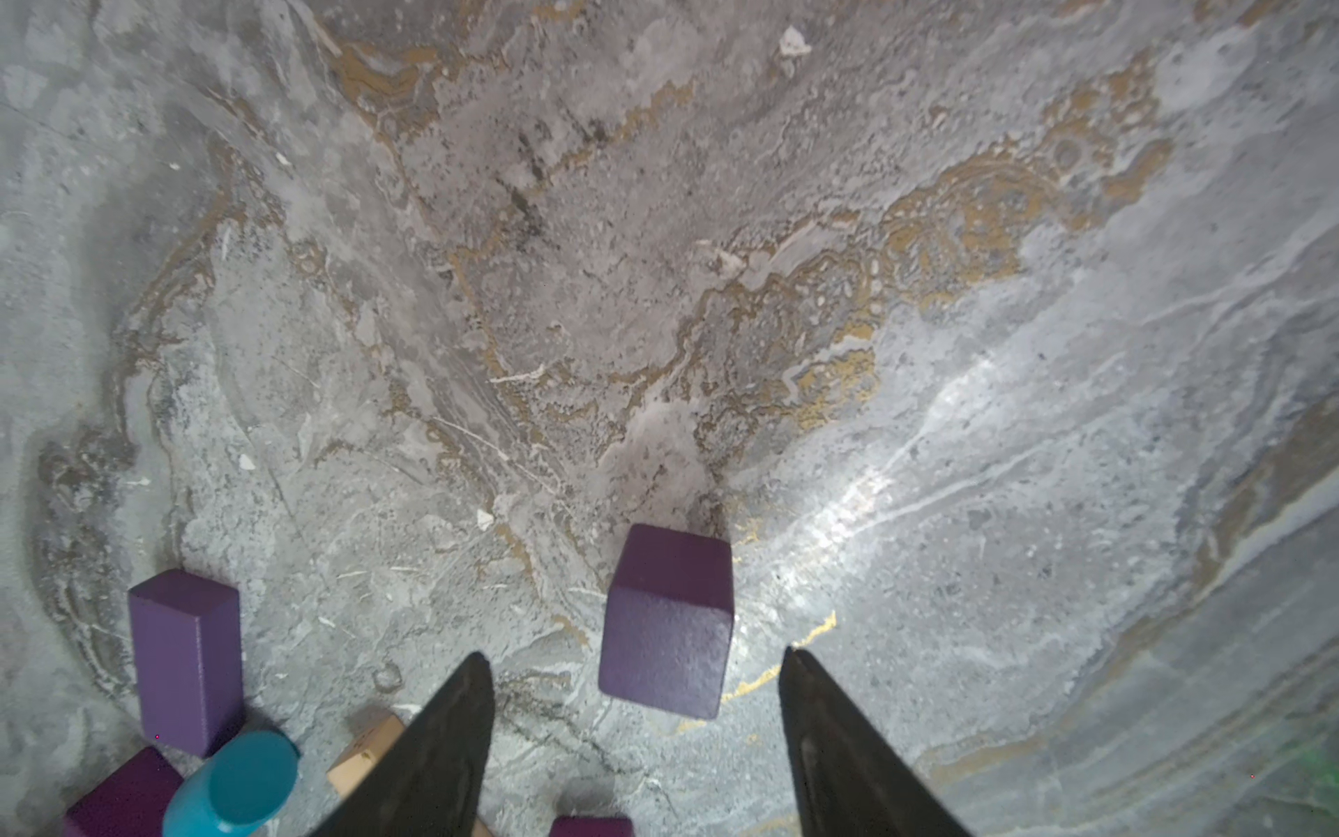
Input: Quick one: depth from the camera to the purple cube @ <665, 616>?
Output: Maybe 4 inches.
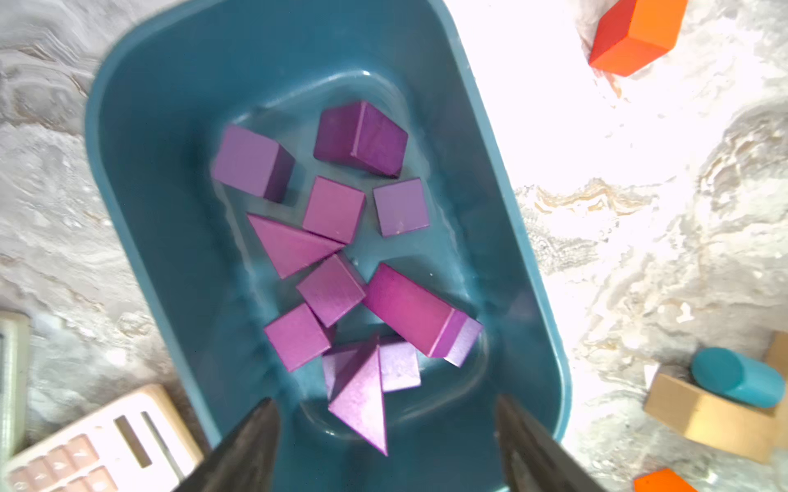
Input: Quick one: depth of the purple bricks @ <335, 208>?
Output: Maybe 6 inches.
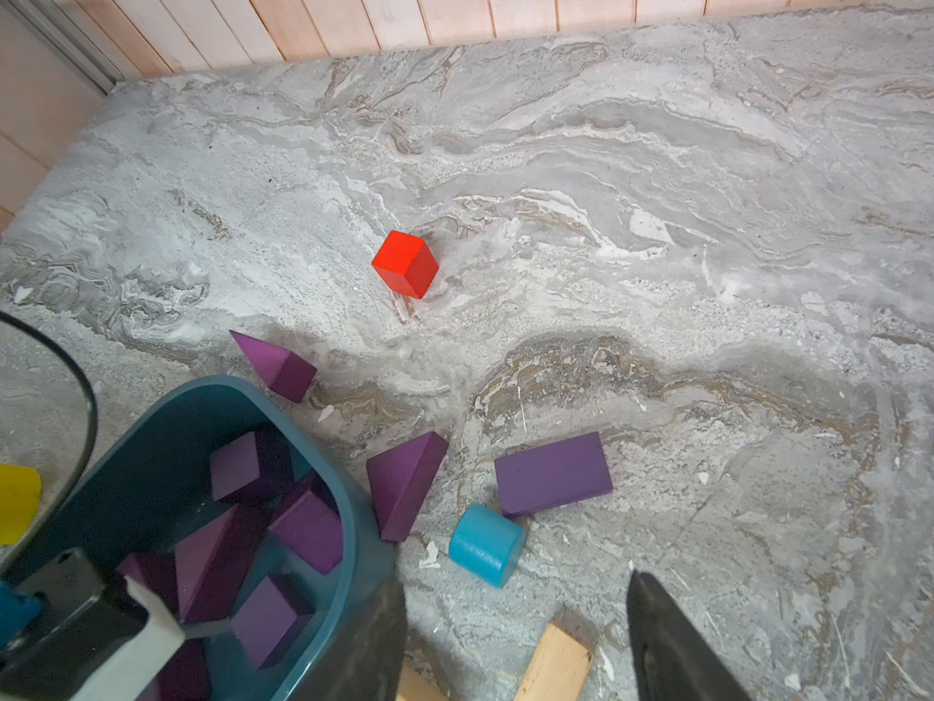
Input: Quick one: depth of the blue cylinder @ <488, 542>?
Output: Maybe 8 inches.
